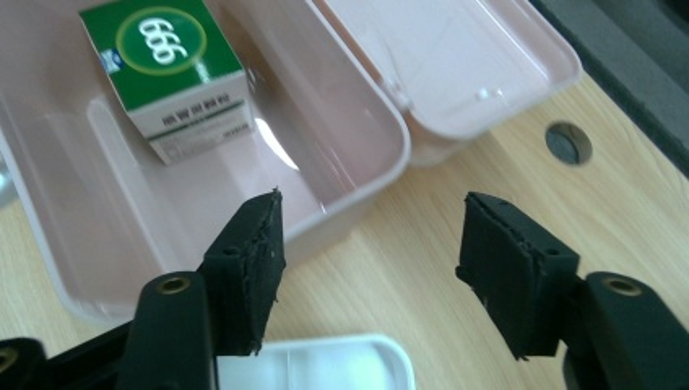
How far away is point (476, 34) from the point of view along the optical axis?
0.272 m

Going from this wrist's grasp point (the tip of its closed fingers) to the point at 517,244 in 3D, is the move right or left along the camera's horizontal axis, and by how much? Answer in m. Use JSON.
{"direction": "right", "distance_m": 0.028}

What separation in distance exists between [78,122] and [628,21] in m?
1.741

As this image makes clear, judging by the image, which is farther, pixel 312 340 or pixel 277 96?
pixel 277 96

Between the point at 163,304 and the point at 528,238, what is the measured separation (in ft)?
0.235

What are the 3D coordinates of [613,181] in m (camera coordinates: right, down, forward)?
(0.257, -0.013, 0.334)

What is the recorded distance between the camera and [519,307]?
7.3 centimetres

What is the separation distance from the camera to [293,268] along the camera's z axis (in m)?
0.266

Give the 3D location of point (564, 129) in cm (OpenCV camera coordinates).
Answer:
(22.1, -6.5, 35.1)

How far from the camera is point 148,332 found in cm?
5.5

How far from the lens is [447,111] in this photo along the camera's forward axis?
0.808 feet

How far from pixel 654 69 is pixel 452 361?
152.1 cm

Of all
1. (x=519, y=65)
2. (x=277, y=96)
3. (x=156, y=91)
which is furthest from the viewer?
(x=277, y=96)

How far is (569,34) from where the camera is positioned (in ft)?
4.097

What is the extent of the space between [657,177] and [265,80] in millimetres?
387

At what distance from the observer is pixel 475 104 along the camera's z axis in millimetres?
250

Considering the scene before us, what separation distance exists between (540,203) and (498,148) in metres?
0.062

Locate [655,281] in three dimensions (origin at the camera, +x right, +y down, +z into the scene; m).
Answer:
(0.269, 0.076, 0.303)

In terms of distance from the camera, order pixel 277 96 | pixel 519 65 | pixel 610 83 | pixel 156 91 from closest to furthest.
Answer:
pixel 156 91
pixel 519 65
pixel 277 96
pixel 610 83

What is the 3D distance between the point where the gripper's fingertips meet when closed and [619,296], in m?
0.066

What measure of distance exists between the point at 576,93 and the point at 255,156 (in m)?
0.333

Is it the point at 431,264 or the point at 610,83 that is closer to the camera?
the point at 431,264

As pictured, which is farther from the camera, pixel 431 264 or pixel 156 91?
pixel 431 264

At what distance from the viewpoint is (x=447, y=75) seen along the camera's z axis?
0.842 feet

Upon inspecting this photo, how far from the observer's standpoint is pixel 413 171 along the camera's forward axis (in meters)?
0.310

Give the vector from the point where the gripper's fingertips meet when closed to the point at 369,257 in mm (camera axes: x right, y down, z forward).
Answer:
(11, 43, 165)

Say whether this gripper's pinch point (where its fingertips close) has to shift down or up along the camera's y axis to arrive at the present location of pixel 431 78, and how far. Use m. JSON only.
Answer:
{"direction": "up", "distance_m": 0.090}
